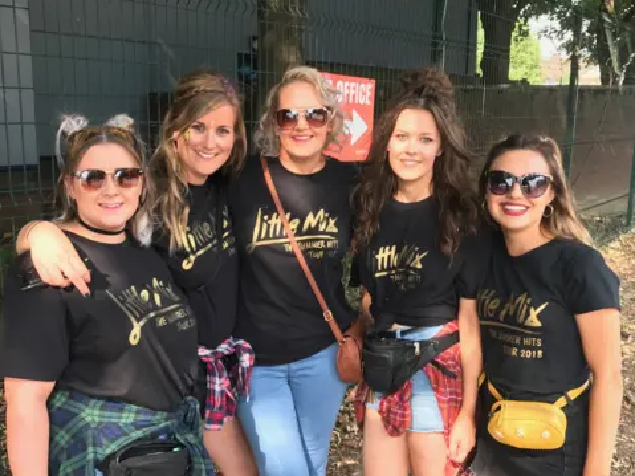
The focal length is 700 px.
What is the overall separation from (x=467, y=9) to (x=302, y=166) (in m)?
4.38

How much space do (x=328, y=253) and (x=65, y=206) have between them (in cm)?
98

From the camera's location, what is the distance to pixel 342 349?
2598mm

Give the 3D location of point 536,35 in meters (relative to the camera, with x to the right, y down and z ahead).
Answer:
(3.11, -2.88, 10.21)

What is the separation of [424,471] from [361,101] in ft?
10.1

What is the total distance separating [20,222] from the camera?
280 centimetres

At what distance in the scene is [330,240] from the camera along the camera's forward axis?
2598 millimetres

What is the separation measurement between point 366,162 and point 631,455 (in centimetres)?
280

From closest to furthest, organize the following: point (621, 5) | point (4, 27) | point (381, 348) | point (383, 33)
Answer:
point (381, 348), point (383, 33), point (4, 27), point (621, 5)

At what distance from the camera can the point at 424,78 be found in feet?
8.28

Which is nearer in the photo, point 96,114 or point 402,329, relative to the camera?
point 402,329

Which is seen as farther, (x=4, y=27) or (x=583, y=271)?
(x=4, y=27)

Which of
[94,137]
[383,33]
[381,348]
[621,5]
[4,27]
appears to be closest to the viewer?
[94,137]

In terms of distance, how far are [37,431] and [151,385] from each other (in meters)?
0.33

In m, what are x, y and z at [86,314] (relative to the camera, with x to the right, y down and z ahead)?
(-0.62, 0.21, 1.84)

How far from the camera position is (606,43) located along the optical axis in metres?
9.15

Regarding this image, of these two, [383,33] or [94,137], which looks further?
[383,33]

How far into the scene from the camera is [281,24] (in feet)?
13.9

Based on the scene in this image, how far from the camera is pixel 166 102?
17.4ft

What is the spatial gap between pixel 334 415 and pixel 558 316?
96 cm

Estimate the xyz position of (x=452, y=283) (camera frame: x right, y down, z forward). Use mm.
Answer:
(472, 158, 2464)

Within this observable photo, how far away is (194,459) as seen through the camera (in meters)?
2.11

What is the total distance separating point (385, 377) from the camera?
7.88 ft
